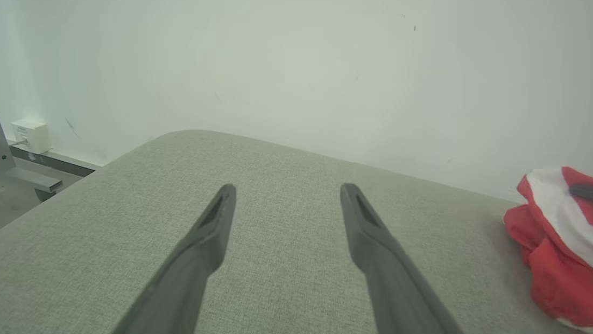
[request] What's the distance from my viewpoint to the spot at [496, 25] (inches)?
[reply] Close to 20 inches.
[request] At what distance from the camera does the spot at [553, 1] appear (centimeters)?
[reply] 47 centimeters, roughly.
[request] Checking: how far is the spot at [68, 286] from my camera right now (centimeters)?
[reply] Its depth is about 19 centimeters.
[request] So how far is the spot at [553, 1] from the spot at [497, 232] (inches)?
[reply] That's roughly 18 inches.
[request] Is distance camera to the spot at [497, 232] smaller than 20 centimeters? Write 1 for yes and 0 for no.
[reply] 0
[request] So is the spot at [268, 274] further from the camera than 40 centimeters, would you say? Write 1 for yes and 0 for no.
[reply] 0
